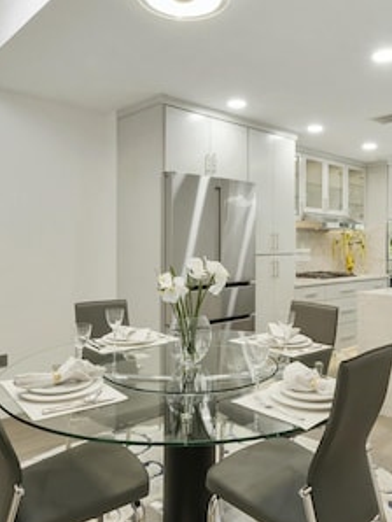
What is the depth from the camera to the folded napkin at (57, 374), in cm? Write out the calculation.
Edges: (12, 379), (101, 367)
Actual size parallel to the image plane ≈ 33.4 cm
Size in the image = √((101 - 12)² + (379 - 367)²) = 90 px
Focal length ≈ 460 px
Depth = focal length × actual size / size in the image = 460 × 33.4 / 90 = 170.7 cm
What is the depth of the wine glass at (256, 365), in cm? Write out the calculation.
Edges: (244, 338), (258, 385)
Actual size parallel to the image plane ≈ 23.8 cm
Size in the image = √((258 - 244)² + (385 - 338)²) = 49 px
Depth = focal length × actual size / size in the image = 460 × 23.8 / 49 = 223.4 cm
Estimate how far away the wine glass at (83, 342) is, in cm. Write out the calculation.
Edges: (84, 322), (82, 358)
Actual size parallel to the image plane ≈ 15.6 cm
Size in the image = √((84 - 82)² + (358 - 322)²) = 36 px
Depth = focal length × actual size / size in the image = 460 × 15.6 / 36 = 199.3 cm
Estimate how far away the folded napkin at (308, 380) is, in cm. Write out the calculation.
Edges: (282, 372), (333, 388)
Actual size parallel to the image plane ≈ 19.3 cm
Size in the image = √((333 - 282)² + (388 - 372)²) = 53 px
Depth = focal length × actual size / size in the image = 460 × 19.3 / 53 = 167.5 cm
